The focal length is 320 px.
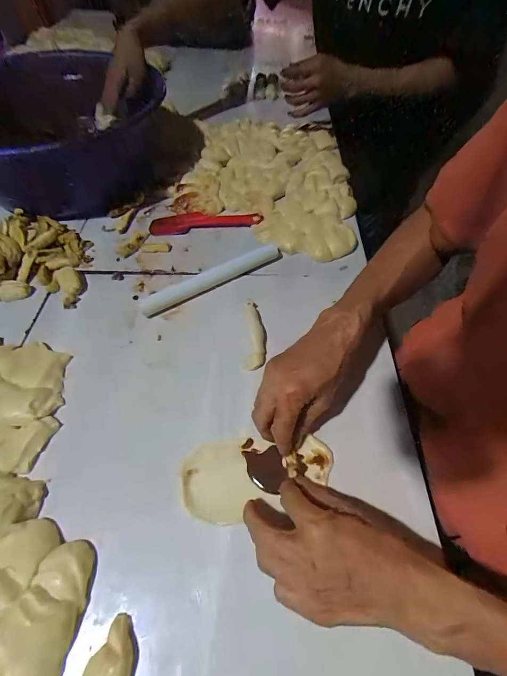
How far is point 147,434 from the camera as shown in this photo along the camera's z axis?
1.427 feet

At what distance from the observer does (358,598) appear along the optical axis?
226 millimetres

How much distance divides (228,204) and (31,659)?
633 mm

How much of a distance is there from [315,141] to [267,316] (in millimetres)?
519

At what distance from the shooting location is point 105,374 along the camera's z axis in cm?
41.6

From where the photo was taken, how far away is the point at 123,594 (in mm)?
341

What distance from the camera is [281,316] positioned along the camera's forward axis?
51.7 cm

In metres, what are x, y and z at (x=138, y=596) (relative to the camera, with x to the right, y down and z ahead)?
(-0.122, 0.273, 0.341)

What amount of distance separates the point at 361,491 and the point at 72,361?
410mm

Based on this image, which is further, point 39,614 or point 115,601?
point 115,601

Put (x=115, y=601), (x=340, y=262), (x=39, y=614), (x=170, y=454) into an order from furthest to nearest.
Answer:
1. (x=340, y=262)
2. (x=170, y=454)
3. (x=115, y=601)
4. (x=39, y=614)

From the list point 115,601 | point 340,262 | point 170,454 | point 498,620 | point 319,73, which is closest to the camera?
point 498,620

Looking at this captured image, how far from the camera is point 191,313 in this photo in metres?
0.472

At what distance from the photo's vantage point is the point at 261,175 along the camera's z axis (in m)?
0.652

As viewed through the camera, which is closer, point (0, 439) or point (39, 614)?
point (39, 614)

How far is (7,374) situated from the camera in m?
0.396

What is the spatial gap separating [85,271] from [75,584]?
0.423 metres

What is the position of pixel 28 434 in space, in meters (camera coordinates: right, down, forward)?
(-0.250, 0.107, 0.359)

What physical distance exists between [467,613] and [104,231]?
0.671 m

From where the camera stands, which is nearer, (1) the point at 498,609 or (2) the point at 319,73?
(1) the point at 498,609

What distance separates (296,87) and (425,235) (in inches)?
23.13

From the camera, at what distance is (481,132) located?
11.93 inches

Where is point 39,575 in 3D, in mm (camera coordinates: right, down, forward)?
(-183, 204, 277)
